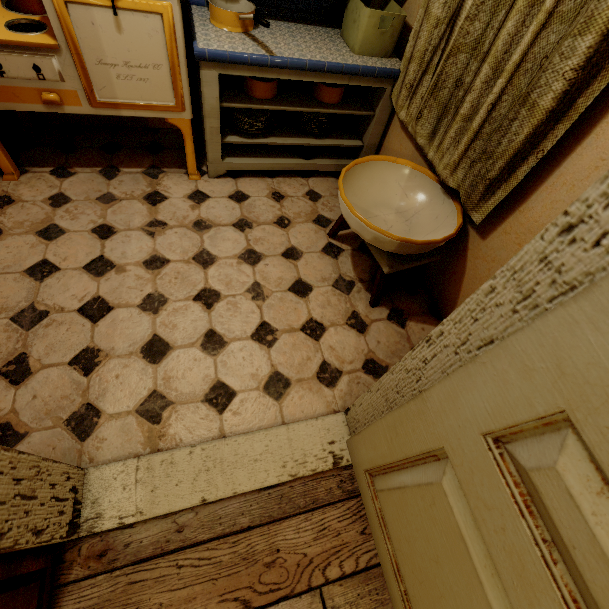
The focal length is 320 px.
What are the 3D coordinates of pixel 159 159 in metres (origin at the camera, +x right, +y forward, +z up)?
(-1.07, 2.35, 1.08)

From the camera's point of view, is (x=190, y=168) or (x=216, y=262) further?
(x=190, y=168)

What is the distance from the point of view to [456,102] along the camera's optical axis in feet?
5.24

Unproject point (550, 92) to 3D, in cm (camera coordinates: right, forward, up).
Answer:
(89, 114, 77)

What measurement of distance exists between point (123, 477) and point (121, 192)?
1.73 meters

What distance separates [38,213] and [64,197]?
182 mm

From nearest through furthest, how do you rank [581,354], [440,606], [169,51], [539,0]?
[581,354] → [440,606] → [539,0] → [169,51]

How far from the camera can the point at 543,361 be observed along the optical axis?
543 millimetres

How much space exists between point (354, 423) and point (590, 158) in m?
1.39

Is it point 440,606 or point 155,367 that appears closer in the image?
point 440,606

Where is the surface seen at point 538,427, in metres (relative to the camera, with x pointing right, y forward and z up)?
(0.43, 0.59, -0.22)

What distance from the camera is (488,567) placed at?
2.43ft

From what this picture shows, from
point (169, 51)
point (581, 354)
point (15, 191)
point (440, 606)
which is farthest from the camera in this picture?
point (15, 191)

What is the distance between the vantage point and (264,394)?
5.19ft

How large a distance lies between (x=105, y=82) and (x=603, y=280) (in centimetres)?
225

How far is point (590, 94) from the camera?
3.51 ft

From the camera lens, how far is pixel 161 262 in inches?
74.0

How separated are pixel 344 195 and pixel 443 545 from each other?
4.67 feet

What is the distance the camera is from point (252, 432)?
1451 mm

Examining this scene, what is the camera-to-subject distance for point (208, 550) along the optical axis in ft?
4.04

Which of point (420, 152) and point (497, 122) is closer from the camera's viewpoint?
point (497, 122)

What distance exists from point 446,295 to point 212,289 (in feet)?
4.65

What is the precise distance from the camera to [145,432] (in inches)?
55.2
